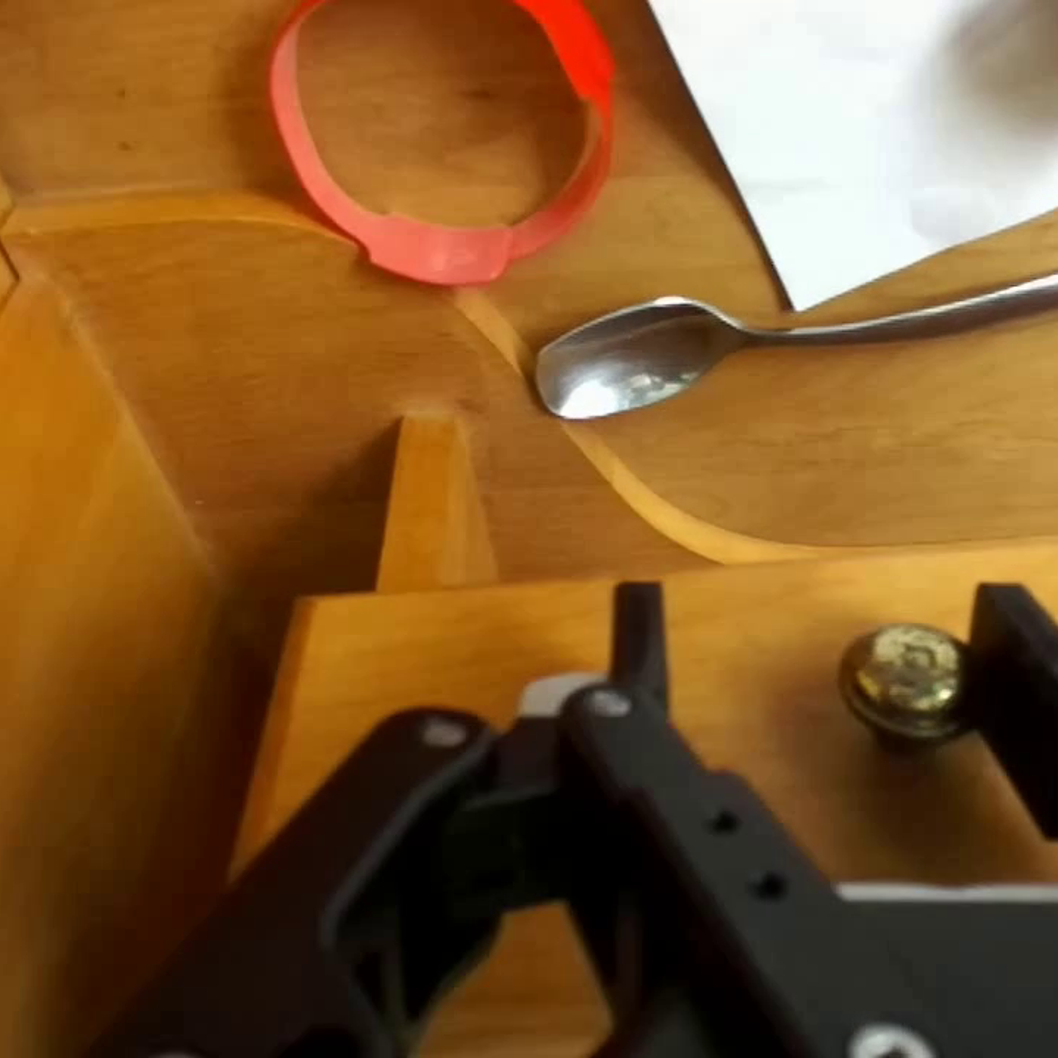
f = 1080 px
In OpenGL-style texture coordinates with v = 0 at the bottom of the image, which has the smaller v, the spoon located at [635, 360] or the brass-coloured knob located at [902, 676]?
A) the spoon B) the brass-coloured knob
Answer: B
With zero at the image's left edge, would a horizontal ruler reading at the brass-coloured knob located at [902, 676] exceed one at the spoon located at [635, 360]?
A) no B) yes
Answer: B
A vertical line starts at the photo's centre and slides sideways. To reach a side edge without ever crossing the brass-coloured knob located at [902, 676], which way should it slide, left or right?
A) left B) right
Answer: A
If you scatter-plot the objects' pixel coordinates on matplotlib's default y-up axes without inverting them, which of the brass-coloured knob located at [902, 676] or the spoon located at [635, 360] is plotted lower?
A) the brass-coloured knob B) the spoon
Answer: B
